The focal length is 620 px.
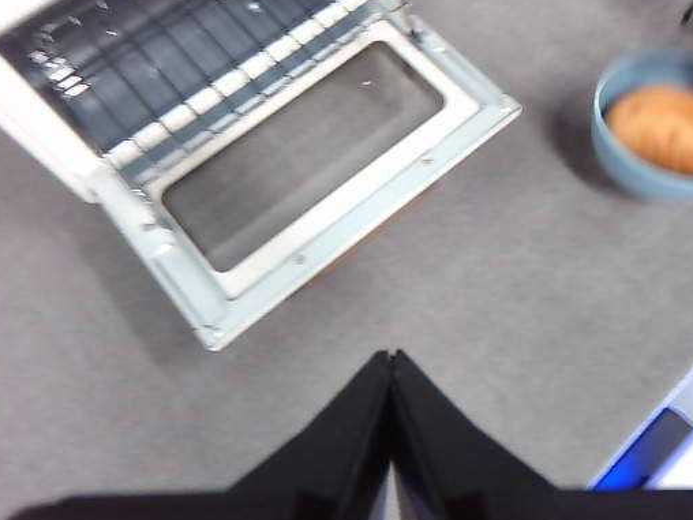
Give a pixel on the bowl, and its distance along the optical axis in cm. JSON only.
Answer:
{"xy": [626, 165], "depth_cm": 43.9}

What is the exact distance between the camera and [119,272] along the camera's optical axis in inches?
19.79

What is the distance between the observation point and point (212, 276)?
45.1 centimetres

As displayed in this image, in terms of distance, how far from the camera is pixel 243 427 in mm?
453

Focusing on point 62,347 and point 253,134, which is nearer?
point 62,347

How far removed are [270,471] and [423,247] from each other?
0.410 metres

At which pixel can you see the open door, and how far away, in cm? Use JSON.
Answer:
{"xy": [325, 179], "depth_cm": 51.5}

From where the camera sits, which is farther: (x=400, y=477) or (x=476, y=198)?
(x=476, y=198)

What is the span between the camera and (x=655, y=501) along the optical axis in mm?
54

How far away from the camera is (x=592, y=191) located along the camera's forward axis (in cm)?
49.0

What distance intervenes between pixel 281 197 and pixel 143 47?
0.161m

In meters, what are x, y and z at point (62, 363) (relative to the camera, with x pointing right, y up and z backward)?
(-0.210, -0.077, -0.480)

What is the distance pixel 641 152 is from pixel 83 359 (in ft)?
1.469

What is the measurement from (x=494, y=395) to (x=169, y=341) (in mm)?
245

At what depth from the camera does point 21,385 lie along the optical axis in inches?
18.78

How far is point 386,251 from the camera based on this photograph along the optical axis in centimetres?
48.8

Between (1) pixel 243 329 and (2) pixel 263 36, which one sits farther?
(2) pixel 263 36

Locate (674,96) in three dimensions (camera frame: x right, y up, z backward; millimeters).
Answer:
(246, 123, -450)

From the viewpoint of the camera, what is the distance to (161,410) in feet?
1.517
